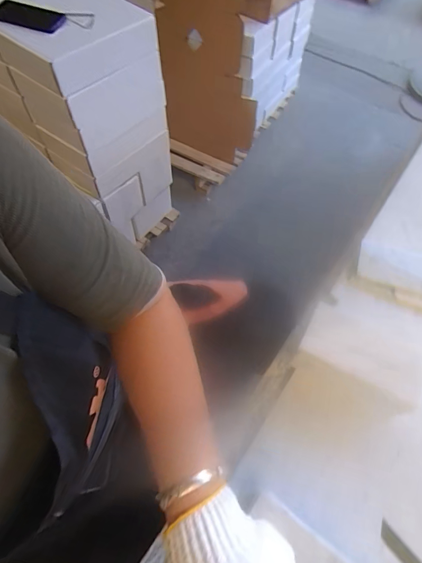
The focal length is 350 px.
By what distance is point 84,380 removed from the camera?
12.24 inches

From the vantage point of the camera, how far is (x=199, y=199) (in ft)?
5.73

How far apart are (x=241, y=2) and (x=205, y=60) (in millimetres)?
230

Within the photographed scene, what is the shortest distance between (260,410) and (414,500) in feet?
0.68

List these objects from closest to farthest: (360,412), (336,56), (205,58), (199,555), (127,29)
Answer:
(199,555), (360,412), (127,29), (205,58), (336,56)

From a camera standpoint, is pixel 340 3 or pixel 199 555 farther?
pixel 340 3

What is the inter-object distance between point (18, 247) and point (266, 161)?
6.011ft

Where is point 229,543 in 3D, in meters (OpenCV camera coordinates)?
(0.013, 0.185, 0.247)

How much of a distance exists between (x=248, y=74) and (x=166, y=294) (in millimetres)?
1354

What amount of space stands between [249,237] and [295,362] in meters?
1.10

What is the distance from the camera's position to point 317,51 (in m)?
2.10

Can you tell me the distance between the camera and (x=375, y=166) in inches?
73.33

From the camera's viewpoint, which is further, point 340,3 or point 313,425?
point 340,3

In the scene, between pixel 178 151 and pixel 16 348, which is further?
pixel 178 151

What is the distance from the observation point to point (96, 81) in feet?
2.76

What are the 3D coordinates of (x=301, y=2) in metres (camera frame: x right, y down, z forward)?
(0.369, -1.131, 1.416)

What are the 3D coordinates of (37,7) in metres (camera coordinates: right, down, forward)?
(-0.383, -0.608, 0.805)

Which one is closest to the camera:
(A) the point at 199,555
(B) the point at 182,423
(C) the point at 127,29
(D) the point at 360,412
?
(A) the point at 199,555

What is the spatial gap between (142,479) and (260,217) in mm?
1301

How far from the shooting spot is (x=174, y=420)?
0.30 m

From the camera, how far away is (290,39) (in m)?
1.52

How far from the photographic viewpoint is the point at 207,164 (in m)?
1.63

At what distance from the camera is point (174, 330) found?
1.148ft
